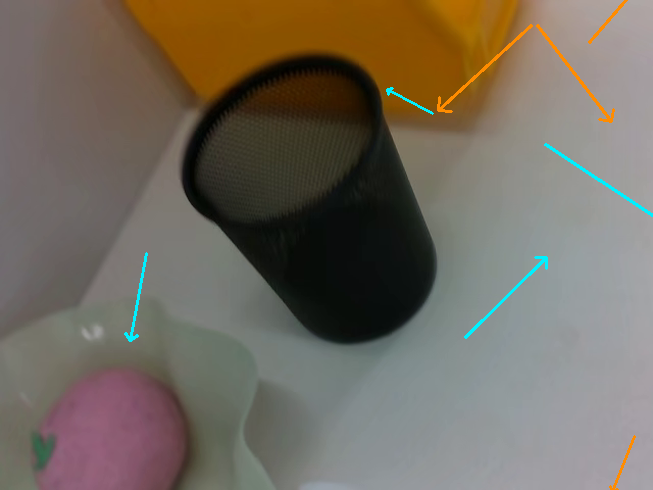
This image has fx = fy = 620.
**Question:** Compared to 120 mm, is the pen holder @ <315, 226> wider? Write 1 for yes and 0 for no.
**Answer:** 0

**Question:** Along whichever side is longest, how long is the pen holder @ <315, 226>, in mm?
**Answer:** around 127 mm

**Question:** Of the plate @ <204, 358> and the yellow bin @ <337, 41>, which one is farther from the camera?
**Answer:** the yellow bin

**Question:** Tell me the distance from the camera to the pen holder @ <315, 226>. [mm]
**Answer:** around 217 mm

